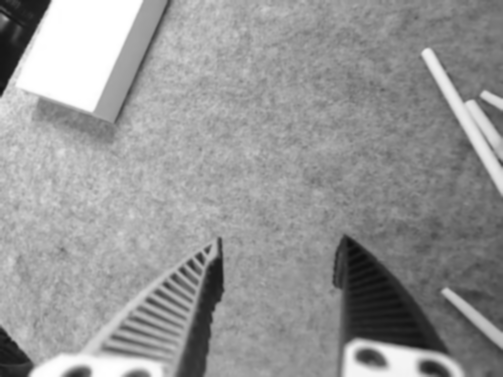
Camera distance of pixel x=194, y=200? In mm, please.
233 millimeters
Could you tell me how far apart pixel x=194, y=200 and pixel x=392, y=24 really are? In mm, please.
159 millimeters
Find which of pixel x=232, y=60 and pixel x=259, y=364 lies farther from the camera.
pixel x=232, y=60
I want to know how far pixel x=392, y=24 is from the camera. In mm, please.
206 millimeters
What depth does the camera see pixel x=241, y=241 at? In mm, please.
214 millimeters
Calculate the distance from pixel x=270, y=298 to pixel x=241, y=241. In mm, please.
37 millimeters
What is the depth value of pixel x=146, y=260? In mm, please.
237 millimeters
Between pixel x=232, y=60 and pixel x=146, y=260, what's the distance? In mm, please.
147 millimeters
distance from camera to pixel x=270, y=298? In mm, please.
200 millimeters
